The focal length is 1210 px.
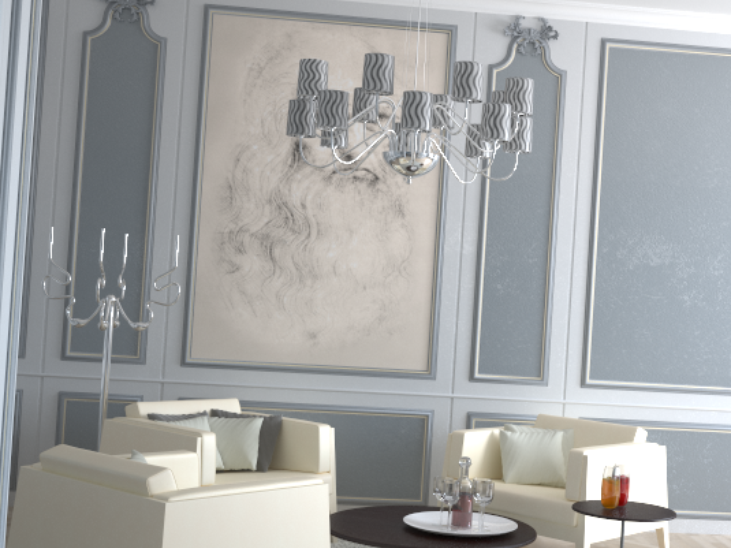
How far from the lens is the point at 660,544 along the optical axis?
18.3 feet

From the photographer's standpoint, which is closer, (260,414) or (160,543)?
(160,543)

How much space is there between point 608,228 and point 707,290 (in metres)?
0.62

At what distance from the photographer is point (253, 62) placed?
20.6 feet

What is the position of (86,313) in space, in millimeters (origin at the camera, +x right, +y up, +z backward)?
(-1388, -198, -6247)

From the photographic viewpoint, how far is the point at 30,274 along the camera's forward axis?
6.25 meters

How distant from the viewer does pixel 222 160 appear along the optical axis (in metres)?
6.26

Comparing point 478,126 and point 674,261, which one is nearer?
point 478,126

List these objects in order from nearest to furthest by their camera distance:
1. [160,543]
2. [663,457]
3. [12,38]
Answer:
[12,38]
[160,543]
[663,457]

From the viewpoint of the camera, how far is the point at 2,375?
2.81 meters

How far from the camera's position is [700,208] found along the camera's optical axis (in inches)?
248

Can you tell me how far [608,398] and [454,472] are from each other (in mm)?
1129

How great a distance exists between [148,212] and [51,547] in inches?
101

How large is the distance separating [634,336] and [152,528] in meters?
3.36

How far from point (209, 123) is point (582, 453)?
8.41ft

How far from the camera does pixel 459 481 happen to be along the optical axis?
4.89 m

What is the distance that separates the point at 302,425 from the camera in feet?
18.6

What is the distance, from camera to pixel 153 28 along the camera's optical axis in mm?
6262

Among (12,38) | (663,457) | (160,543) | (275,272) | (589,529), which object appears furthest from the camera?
(275,272)

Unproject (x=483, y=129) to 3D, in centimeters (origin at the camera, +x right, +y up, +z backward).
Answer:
(45, 55, -458)

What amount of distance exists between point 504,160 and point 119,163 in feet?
6.42

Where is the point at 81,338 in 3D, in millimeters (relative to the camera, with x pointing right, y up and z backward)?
(-1415, -322, -6248)

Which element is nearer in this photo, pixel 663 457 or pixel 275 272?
pixel 663 457
